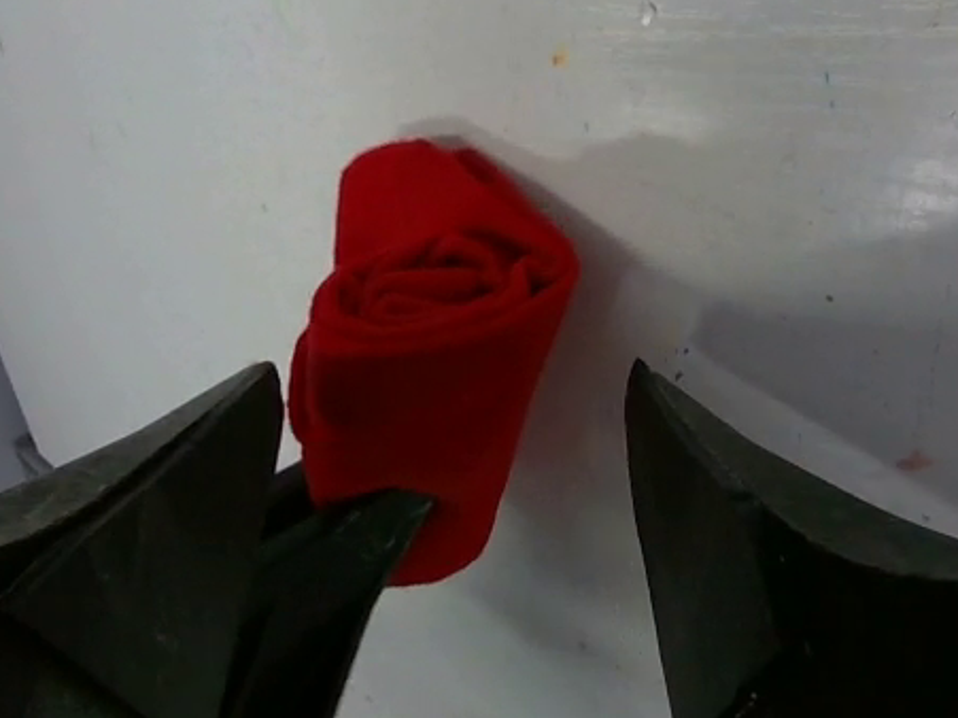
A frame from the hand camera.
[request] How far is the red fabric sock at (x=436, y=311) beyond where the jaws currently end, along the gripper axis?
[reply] 11 mm.
